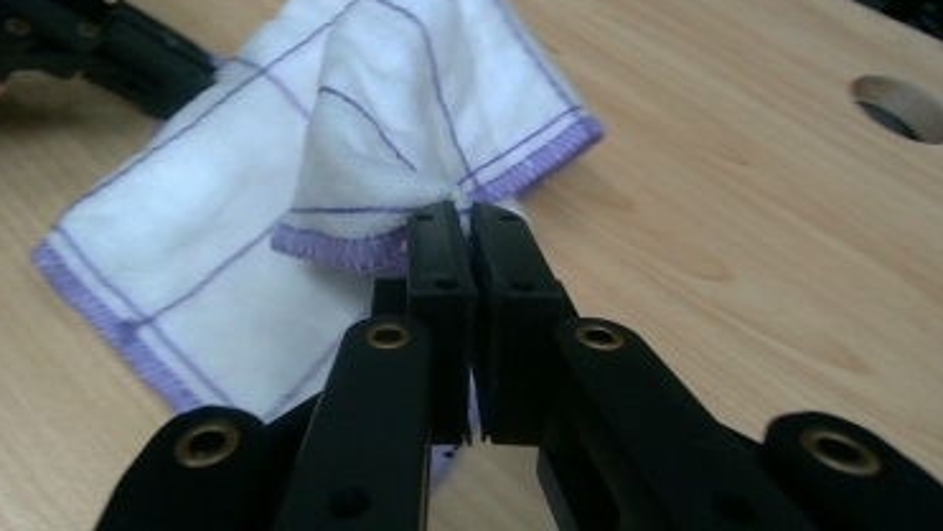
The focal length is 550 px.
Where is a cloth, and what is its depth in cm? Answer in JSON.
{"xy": [390, 105], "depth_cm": 16.5}
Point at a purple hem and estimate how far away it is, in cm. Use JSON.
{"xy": [72, 290], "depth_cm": 16.8}
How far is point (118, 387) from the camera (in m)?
0.16
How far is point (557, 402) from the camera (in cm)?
7.3
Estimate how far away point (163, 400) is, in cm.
15.5
